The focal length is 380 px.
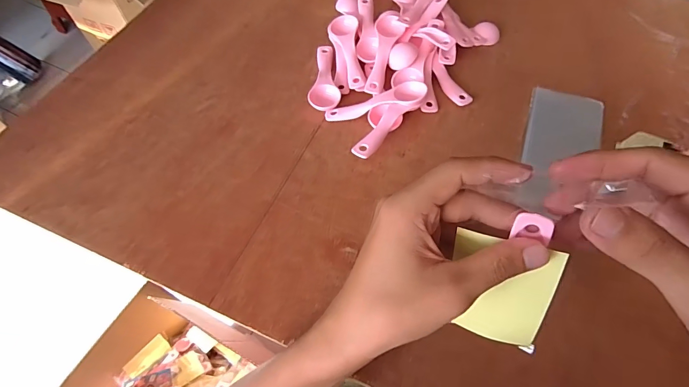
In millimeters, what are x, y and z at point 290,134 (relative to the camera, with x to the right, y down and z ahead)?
(-61, -67, 427)

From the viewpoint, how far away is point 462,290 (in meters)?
0.201

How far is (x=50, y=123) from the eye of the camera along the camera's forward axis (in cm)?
44.5

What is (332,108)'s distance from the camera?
1.430 feet

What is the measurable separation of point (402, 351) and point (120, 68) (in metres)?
0.500

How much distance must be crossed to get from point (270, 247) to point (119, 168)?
7.64 inches

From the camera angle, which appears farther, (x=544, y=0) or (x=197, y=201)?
(x=544, y=0)

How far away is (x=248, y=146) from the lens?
419 millimetres

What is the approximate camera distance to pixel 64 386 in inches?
28.33

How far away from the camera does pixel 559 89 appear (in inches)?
17.88

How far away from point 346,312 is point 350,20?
395mm

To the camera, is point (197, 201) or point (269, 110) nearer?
point (197, 201)

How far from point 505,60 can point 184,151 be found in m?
0.406

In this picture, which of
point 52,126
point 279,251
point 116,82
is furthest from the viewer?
point 116,82

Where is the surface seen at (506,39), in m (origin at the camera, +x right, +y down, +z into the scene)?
(0.217, -0.207, 0.503)

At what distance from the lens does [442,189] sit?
0.209m

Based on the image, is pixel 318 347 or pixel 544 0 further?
pixel 544 0

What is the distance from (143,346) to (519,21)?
987mm

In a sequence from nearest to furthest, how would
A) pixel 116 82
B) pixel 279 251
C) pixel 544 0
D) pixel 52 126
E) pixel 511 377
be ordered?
1. pixel 511 377
2. pixel 279 251
3. pixel 52 126
4. pixel 116 82
5. pixel 544 0

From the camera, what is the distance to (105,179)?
397 mm

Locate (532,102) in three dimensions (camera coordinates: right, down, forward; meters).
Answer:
(0.221, -0.107, 0.441)

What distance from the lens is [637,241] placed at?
6.30 inches

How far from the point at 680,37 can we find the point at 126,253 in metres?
0.711
